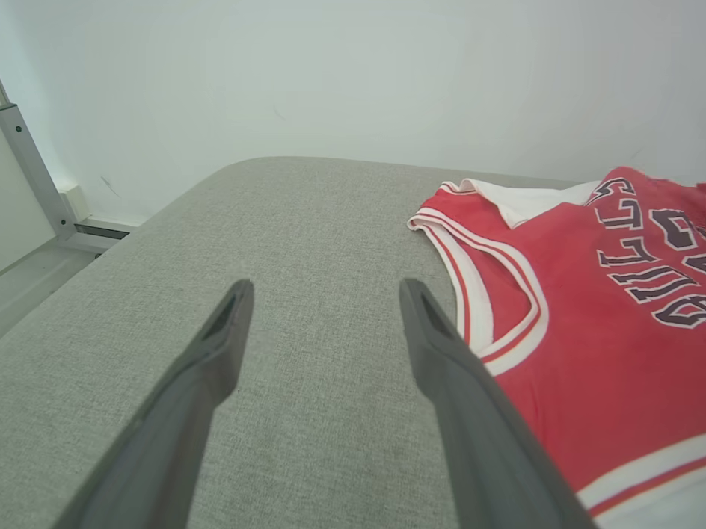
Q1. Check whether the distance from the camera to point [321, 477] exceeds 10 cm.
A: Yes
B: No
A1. A

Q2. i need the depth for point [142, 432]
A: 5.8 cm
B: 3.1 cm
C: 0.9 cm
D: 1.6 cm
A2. A

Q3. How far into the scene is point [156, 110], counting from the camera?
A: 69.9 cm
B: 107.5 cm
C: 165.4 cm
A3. A

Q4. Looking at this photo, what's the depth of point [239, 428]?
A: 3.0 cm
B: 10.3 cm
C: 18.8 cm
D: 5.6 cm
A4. C

